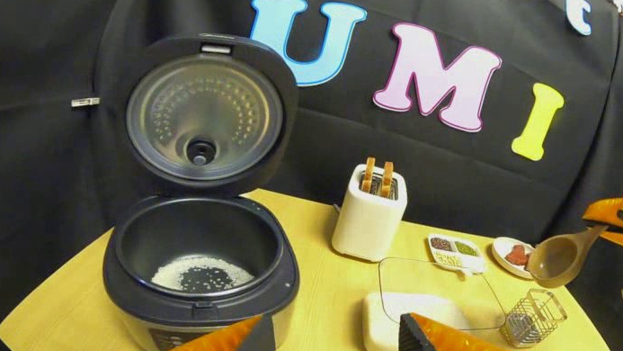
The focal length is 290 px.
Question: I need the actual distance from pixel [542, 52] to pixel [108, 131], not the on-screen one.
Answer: Approximately 140.5 cm.

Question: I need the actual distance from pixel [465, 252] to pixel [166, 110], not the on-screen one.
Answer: Approximately 71.7 cm.

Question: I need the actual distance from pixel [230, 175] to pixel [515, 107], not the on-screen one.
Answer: Approximately 82.0 cm.

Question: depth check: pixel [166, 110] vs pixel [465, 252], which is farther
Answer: Pixel [465, 252], by depth.

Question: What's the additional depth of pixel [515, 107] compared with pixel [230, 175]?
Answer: Looks like 28.9 cm.

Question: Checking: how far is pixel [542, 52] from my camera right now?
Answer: 59.9 cm.

